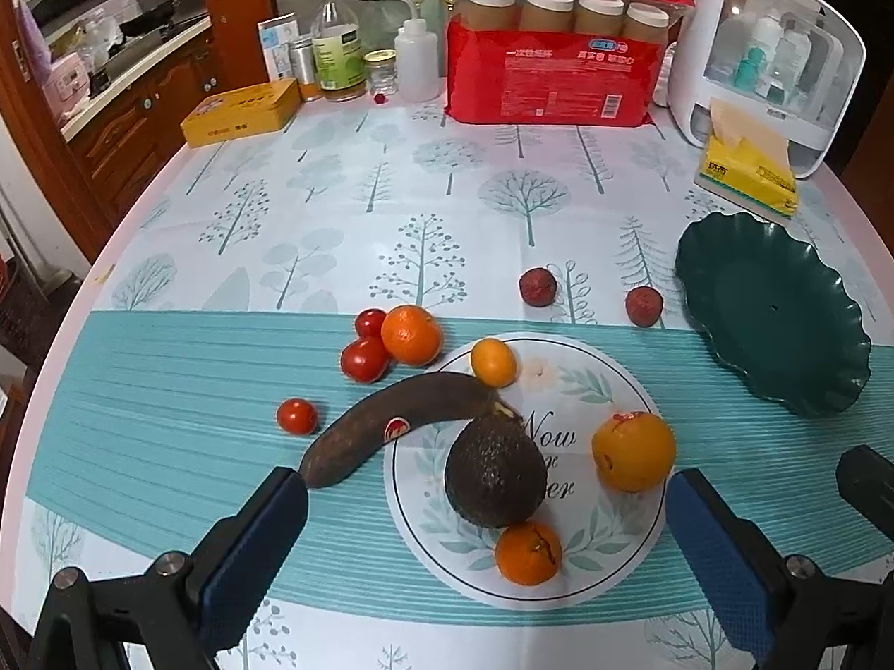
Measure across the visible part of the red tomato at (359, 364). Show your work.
Physical span ~ 3.5 cm
Edges: (344, 373), (385, 349)
Span in the image = sqrt((385 - 344)**2 + (373 - 349)**2) = 48 px
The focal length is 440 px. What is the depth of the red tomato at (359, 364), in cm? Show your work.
Depth = focal length * physical span / span in the image = 440 * 3.5 / 48 = 32.1 cm
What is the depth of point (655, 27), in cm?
39.2
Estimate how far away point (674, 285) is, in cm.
37.5
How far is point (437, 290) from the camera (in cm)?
36.3
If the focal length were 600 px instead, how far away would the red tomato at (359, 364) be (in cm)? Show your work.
Depth = focal length * physical span / span in the image = 600 * 3.5 / 48 = 43.8 cm
